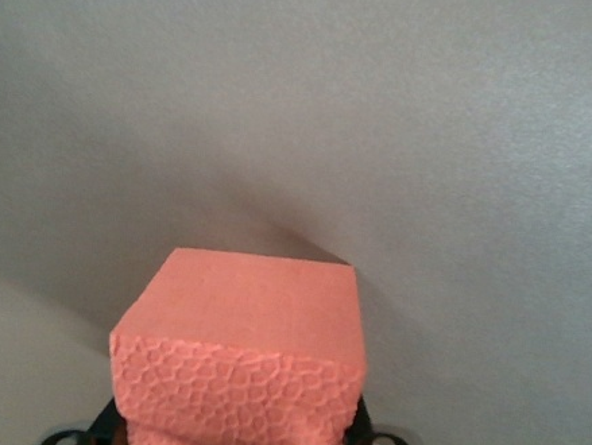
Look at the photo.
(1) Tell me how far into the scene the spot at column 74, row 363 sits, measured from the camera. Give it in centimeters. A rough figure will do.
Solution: 19
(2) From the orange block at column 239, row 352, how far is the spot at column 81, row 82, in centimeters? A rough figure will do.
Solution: 10
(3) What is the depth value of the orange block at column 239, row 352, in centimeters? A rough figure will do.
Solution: 12
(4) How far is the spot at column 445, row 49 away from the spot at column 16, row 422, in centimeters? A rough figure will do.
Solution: 21
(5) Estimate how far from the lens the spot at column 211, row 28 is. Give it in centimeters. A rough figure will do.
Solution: 15
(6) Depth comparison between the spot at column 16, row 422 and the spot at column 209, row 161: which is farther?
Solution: spot at column 16, row 422
